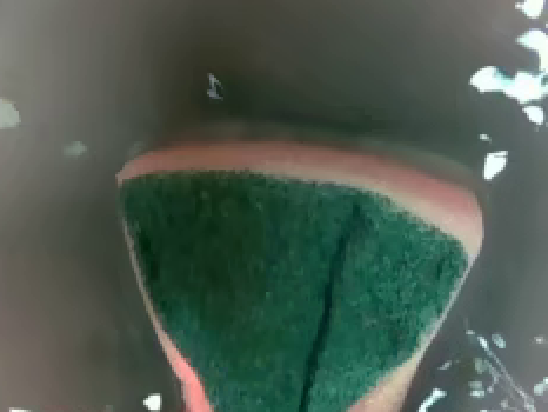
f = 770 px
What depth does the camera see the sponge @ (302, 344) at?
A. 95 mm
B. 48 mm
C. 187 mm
A
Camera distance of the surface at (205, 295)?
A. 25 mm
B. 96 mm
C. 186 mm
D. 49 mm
B
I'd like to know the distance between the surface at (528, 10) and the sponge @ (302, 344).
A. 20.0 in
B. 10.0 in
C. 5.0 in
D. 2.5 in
D
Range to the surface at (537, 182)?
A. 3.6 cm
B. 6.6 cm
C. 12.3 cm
C
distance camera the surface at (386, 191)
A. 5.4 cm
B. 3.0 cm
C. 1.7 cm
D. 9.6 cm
D
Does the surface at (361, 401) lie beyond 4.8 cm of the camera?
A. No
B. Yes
B
